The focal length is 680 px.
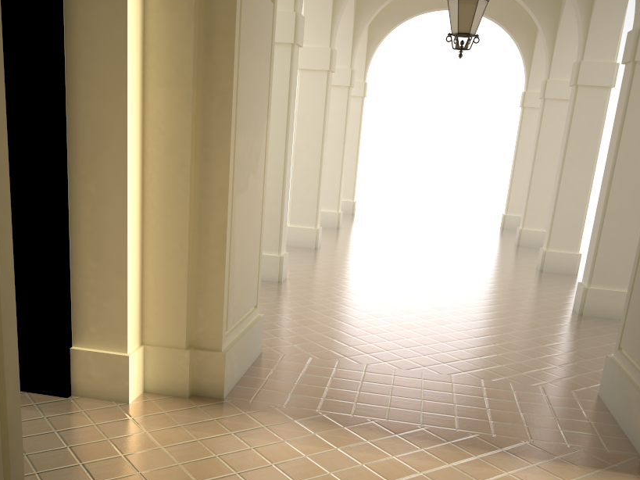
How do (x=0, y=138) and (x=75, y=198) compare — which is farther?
(x=75, y=198)

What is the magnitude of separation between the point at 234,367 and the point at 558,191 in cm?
981

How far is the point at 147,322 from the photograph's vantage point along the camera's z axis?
19.3 ft

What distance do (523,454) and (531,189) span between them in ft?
43.9

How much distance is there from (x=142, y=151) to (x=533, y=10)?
1411 centimetres

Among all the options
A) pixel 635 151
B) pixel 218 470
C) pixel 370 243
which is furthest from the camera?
pixel 370 243

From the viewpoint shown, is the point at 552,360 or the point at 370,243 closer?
the point at 552,360

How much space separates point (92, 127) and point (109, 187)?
0.46 metres

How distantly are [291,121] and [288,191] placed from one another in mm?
1089

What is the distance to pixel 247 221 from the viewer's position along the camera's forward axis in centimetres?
643

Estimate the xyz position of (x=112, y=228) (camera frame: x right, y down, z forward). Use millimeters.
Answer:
(-1661, -90, 5487)

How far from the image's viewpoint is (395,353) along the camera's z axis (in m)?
7.71

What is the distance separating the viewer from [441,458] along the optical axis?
16.7 ft

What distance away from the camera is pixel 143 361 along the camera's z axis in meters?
5.88

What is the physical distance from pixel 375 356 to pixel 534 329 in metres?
2.92

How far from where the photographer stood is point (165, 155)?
566 centimetres

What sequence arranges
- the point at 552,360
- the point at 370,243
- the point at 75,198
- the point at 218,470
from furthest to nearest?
the point at 370,243 > the point at 552,360 > the point at 75,198 > the point at 218,470

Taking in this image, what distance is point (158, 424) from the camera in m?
5.25

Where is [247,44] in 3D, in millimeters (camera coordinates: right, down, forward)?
(-603, -1577, 5924)

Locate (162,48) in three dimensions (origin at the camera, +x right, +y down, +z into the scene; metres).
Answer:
(-1.23, -1.46, 5.55)

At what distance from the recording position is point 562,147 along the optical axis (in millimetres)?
14171

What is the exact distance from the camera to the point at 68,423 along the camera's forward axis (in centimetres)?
513

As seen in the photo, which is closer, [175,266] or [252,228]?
[175,266]
